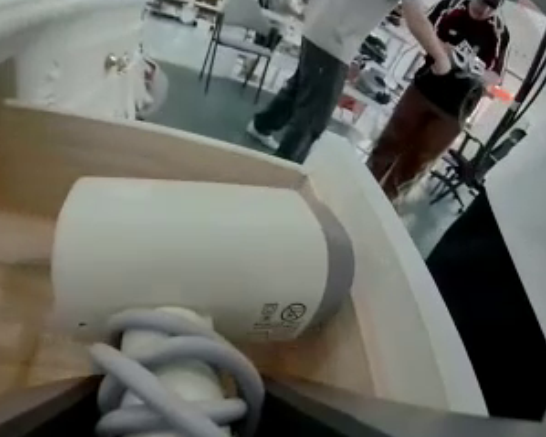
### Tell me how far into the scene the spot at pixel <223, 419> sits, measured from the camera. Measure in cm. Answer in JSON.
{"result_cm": 6}

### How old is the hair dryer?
I can't tell its age from the photo.

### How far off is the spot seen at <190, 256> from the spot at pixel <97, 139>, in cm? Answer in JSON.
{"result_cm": 12}

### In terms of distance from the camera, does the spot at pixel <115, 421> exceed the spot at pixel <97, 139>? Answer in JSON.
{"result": false}

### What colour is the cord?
Grey

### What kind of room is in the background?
It looks like a cluttered workspace or lab with chairs and people standing.

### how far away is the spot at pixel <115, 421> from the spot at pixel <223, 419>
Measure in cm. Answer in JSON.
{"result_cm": 3}

